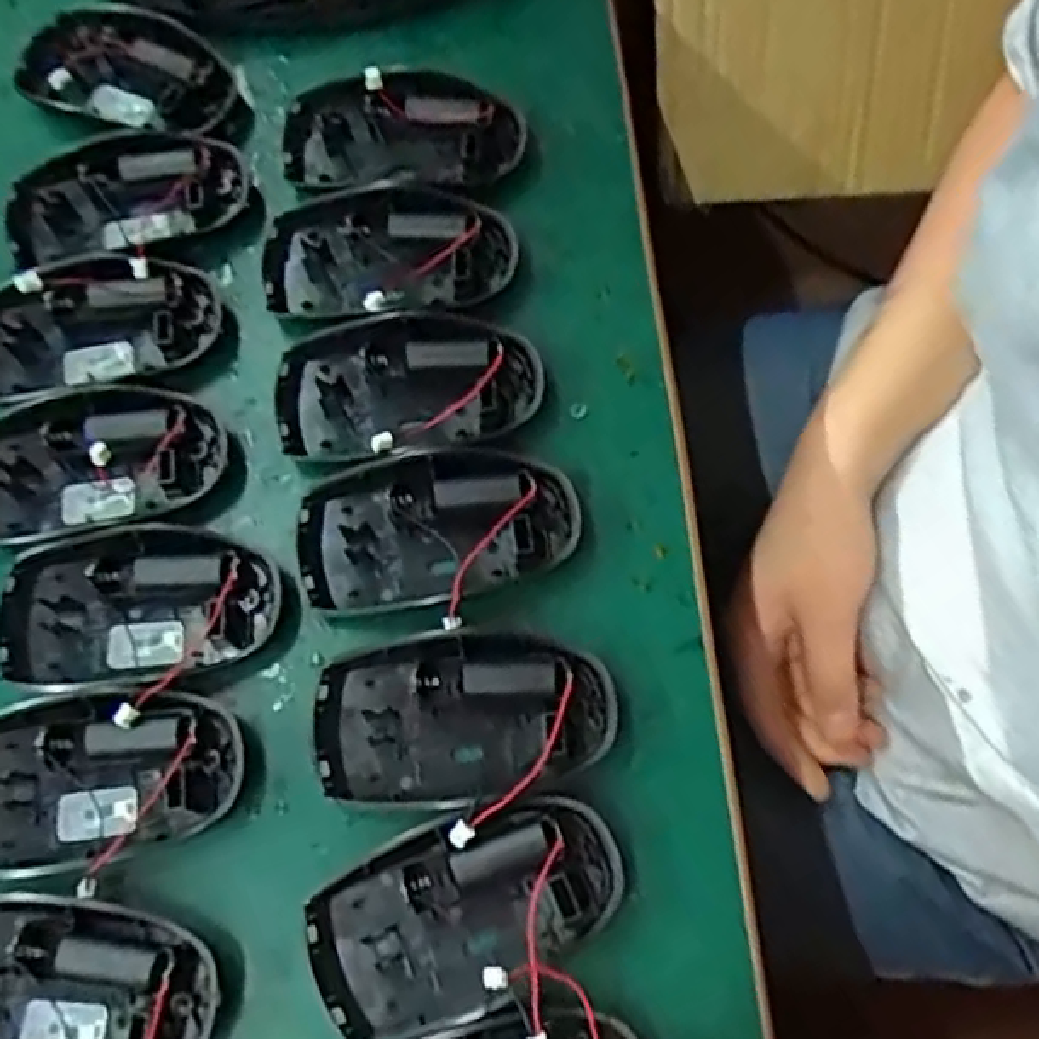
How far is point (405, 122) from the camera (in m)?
0.413
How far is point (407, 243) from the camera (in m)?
0.395
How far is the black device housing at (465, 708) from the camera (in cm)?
34.1
